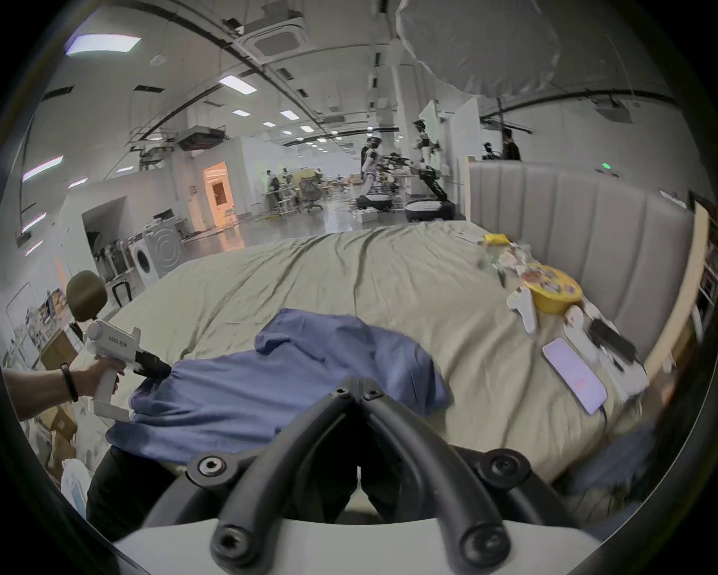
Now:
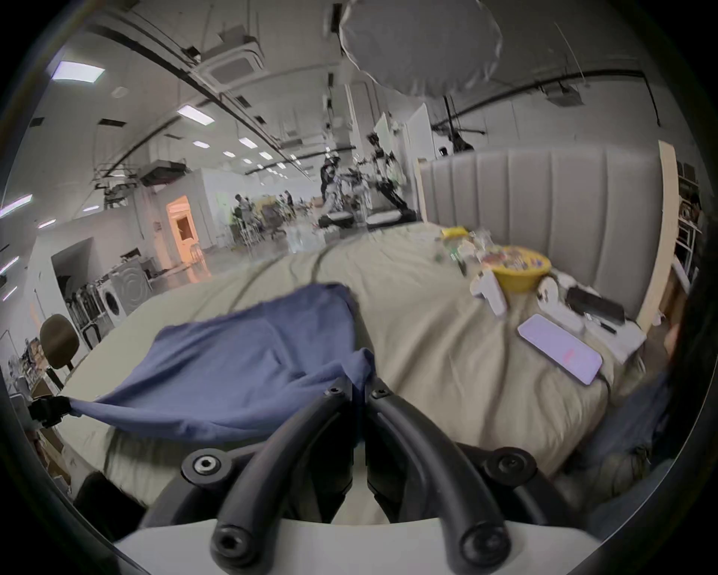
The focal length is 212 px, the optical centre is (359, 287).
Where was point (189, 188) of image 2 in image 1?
[228, 155]
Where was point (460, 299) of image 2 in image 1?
[498, 309]
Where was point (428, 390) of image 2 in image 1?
[466, 390]
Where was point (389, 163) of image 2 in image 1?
[434, 152]
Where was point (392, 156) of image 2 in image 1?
[437, 145]
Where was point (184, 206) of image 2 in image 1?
[221, 172]
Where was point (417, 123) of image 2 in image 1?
[465, 114]
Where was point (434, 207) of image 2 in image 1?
[479, 209]
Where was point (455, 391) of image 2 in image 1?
[485, 394]
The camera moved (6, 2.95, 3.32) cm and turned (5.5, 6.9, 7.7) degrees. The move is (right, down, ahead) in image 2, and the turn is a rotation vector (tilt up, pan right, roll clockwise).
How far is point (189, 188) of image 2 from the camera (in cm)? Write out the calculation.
Match in image 1: (228, 155)
Lens distortion: too large to triangulate
Depth ≈ 520.0 cm
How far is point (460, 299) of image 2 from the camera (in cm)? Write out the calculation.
Match in image 1: (498, 309)
Lens distortion: too large to triangulate
Depth ≈ 41.9 cm
